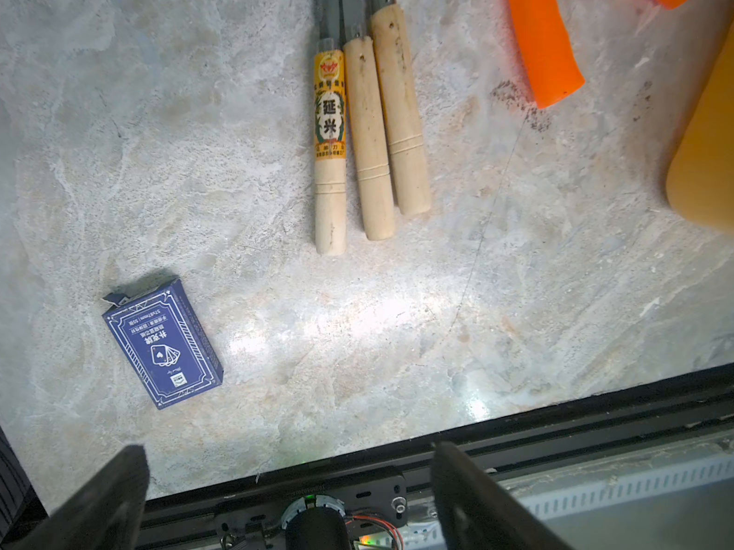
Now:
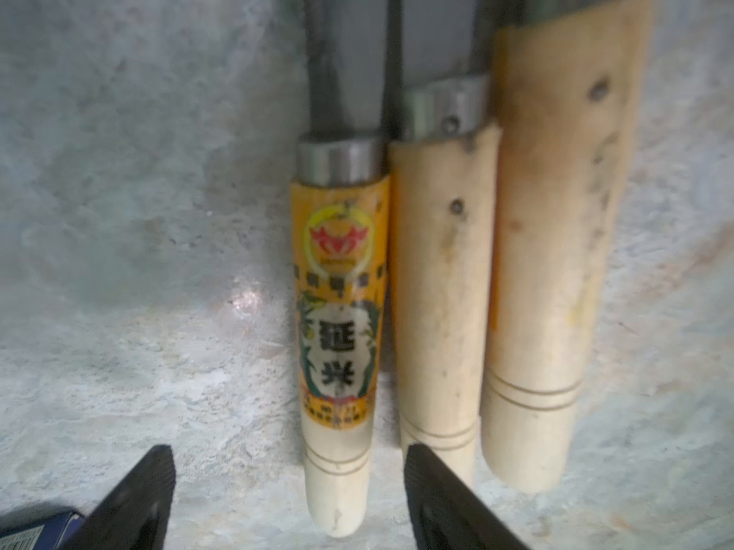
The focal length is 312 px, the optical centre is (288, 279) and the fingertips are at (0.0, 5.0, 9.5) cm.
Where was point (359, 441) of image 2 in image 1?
[340, 170]
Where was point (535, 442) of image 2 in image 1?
[410, 169]
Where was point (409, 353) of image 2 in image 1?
[356, 127]
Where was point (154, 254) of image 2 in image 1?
[260, 95]
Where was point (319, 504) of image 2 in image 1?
[323, 225]
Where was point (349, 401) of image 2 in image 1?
[334, 141]
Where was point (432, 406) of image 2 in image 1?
[366, 149]
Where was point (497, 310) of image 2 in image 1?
[384, 106]
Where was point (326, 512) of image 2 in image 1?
[325, 228]
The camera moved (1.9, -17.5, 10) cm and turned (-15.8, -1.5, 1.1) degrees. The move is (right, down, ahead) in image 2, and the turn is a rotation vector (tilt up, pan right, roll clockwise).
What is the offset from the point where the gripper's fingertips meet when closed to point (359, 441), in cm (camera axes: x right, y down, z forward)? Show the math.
Same point in image 1: (340, 170)
Lens distortion: small
Corrected for the turn = (340, 170) rotated by (15.8, 1.5, -1.1) degrees = (354, 58)
Disparity in y = 58 - 441 = -383 px
Pixels from centre = 58 - 279 = -221 px
Depth = (focal length * move down - pixels from centre * move ahead) / disparity = (312 * (-17.5) - (-221) * 10) / (-383) = (-5460 - (-2210)) / (-383) = -3250 / (-383) = 8.5 cm
Right of the camera: about 1.9 cm
Down from the camera: about 4.1 cm
From the fingertips = (right, down, depth) - fingertips = (1.9, 4.1, 8.5) - (0.0, 5.0, 9.5) = (1.9, -0.9, -1.0) cm
Between the fingers? maybe
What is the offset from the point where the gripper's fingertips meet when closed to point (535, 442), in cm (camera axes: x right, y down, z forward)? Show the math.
Same point in image 1: (410, 169)
Lens distortion: small
Corrected for the turn = (410, 169) rotated by (15.8, 1.5, -1.1) degrees = (436, 54)
Disparity in y = 54 - 442 = -388 px
Pixels from centre = 54 - 279 = -225 px
Depth = (focal length * move down - pixels from centre * move ahead) / disparity = (312 * (-17.5) - (-225) * 10) / (-388) = (-5460 - (-2250)) / (-388) = -3210 / (-388) = 8.3 cm
Right of the camera: about 6.6 cm
Down from the camera: about 4.1 cm
From the fingertips = (right, down, depth) - fingertips = (6.6, 4.1, 8.3) - (0.0, 5.0, 9.5) = (6.6, -0.9, -1.2) cm
Between the fingers? no
